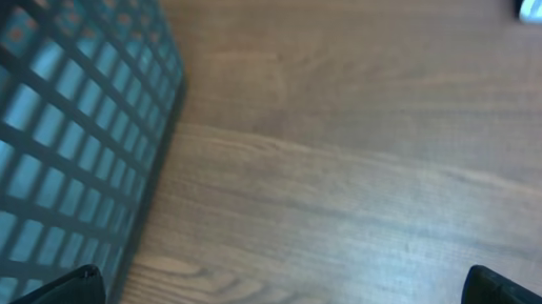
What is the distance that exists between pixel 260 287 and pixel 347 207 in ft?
0.403

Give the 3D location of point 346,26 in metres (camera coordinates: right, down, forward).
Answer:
(0.104, -0.171, 0.472)

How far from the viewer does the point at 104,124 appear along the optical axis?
0.910ft

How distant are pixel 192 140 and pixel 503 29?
41.8 centimetres

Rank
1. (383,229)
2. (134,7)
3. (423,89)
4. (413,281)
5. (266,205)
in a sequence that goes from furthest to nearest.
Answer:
(423,89), (266,205), (383,229), (413,281), (134,7)

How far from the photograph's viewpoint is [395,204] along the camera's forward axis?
35.6cm

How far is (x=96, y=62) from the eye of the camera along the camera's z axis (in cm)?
25.9

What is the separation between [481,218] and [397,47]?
0.233m

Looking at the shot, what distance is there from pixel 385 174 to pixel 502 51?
22.4cm

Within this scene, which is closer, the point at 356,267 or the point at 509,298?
the point at 509,298

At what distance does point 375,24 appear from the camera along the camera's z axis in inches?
18.32

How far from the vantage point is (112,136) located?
288 mm

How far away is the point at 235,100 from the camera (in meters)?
0.445

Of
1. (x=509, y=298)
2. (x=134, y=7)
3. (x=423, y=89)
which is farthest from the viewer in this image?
(x=423, y=89)

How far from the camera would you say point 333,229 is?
35.4cm

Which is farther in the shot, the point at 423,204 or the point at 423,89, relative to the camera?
the point at 423,89

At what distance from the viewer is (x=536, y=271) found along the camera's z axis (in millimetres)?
308

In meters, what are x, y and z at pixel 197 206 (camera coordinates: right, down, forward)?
(-0.084, 0.063, 0.389)

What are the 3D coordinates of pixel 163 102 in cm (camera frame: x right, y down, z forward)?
(-11.6, -5.3, 37.3)

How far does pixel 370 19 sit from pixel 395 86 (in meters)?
0.115

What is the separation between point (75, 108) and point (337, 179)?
258mm

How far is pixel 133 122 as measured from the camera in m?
0.316

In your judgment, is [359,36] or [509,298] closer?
[509,298]
